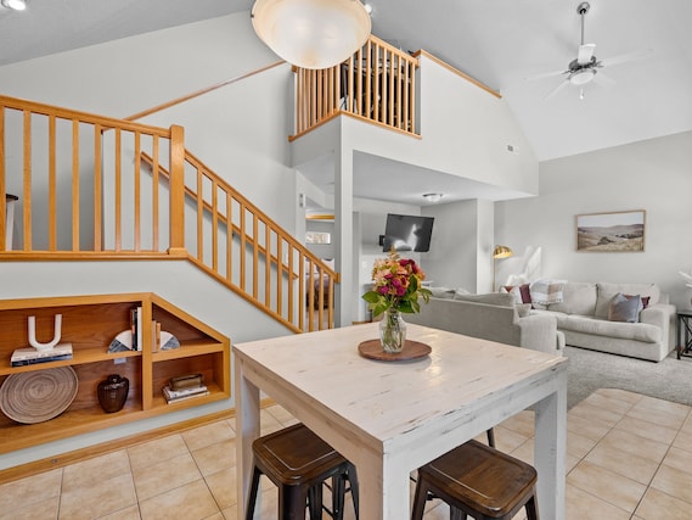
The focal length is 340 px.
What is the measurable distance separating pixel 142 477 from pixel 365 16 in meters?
2.59

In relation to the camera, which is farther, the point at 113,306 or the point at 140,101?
the point at 140,101

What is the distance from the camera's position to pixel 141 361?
2433mm

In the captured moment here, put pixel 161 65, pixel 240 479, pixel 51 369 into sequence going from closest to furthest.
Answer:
pixel 240 479, pixel 51 369, pixel 161 65

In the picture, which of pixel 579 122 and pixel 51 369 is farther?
pixel 579 122

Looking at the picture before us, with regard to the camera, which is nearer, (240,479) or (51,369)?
(240,479)

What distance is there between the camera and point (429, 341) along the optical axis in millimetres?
1583

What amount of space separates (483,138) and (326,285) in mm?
3425

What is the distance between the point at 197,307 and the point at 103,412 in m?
0.86

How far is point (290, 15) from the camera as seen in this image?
1.35 meters

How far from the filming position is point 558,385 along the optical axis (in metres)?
1.26

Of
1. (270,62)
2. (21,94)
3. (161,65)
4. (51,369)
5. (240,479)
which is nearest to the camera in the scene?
(240,479)

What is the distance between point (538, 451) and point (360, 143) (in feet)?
9.17

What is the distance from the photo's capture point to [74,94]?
333 cm

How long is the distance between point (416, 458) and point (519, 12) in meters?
4.82

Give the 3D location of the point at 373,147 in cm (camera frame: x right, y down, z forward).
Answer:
(28, -112, 339)

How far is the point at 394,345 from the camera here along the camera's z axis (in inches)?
52.5

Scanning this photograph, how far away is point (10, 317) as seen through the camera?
2133 mm

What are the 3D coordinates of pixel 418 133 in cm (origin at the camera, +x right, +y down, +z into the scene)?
(84, -144, 384)

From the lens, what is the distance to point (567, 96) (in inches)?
181

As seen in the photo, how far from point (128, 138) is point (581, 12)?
15.5 feet

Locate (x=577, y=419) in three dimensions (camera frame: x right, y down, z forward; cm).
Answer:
(175, 120, 252)

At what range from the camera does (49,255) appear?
2.00 m
